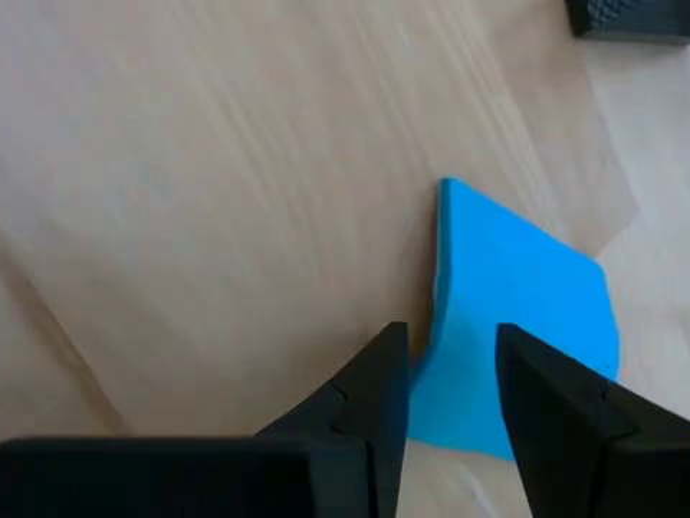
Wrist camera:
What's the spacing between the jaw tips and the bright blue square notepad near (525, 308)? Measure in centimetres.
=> 3.8 centimetres away.
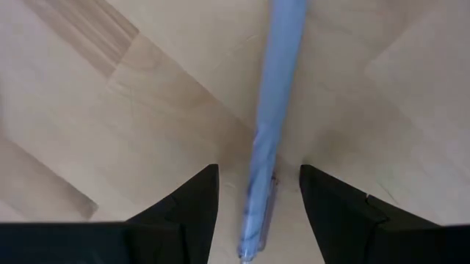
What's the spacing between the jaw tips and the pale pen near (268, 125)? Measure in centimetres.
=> 2.5 centimetres away.
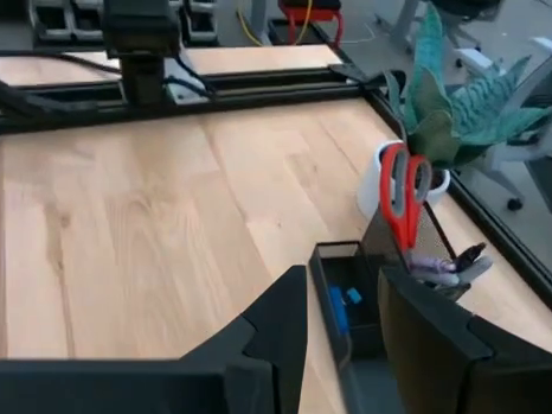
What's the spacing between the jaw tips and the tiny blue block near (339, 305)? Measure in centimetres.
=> 28.7 centimetres away.
